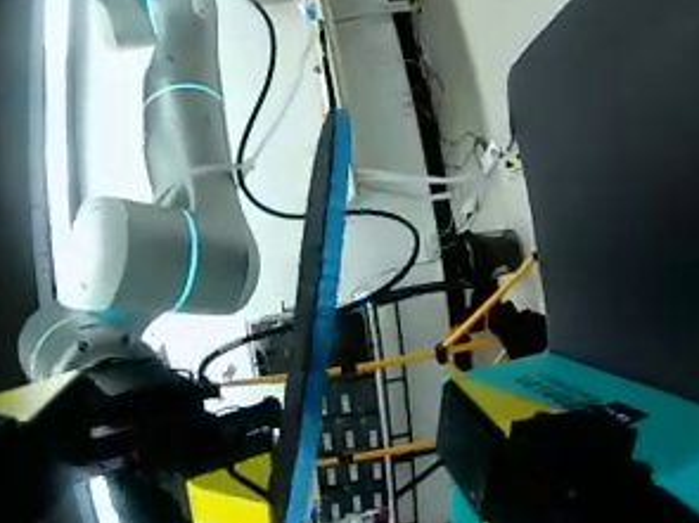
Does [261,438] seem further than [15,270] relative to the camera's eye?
No

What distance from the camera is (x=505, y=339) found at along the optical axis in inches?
94.01

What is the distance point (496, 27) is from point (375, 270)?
1.641 meters

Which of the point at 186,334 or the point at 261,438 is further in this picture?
the point at 186,334

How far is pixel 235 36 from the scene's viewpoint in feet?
10.016

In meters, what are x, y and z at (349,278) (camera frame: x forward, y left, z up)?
(3.123, -0.002, -0.103)

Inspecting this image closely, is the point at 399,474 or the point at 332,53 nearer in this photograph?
the point at 332,53

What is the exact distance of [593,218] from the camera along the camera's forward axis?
0.520m

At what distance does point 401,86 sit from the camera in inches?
127.57

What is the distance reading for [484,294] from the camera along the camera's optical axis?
278.5 cm

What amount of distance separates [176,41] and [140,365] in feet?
1.047

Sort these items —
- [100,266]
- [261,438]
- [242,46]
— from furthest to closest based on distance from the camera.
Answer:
[242,46]
[100,266]
[261,438]

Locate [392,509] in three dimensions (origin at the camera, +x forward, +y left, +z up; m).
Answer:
(2.662, -0.300, -1.449)

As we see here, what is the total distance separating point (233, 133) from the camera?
3039mm

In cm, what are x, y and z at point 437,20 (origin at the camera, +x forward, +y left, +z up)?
(275.6, -58.2, 143.5)

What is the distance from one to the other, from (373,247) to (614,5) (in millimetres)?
2765

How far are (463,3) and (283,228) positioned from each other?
5.586ft

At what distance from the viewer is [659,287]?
1.363 ft

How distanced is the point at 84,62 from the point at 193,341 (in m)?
2.122

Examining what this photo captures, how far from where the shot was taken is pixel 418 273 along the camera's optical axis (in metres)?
3.189

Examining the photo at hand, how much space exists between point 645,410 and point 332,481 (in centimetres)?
253.3

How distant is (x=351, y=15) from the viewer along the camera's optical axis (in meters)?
3.200

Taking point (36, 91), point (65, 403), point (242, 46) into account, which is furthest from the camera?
point (242, 46)
